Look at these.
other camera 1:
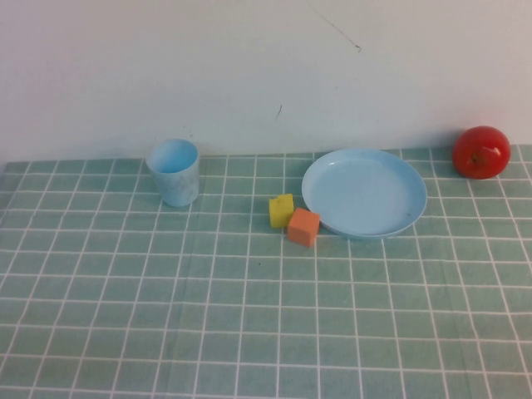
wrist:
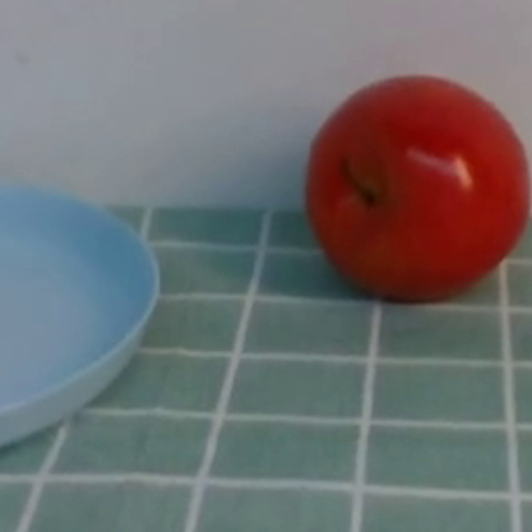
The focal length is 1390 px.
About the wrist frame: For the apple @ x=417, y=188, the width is 7.6cm.
